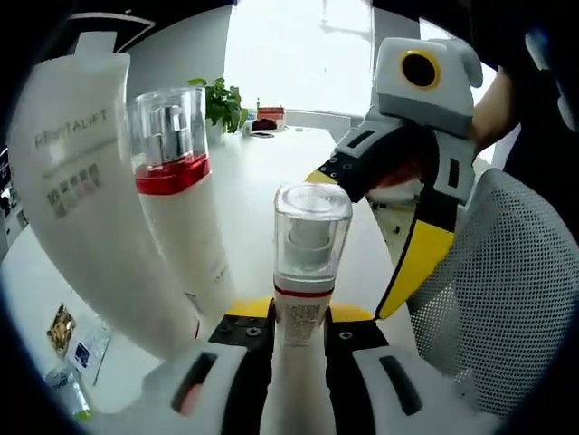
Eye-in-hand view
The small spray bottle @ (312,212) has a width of 2.5 cm.
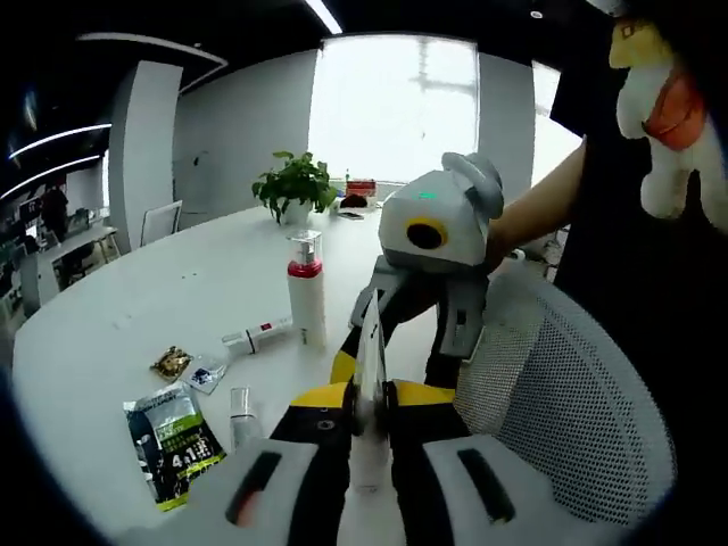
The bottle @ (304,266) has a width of 4.2 cm.
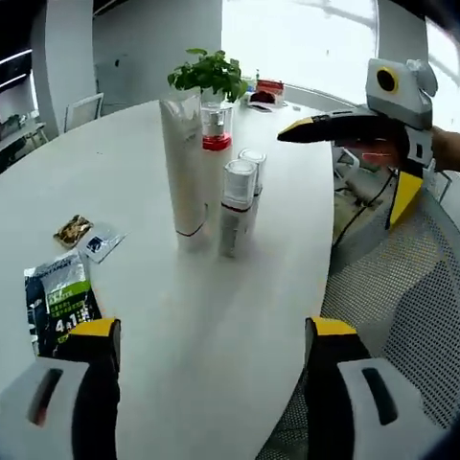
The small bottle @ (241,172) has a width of 2.8 cm.
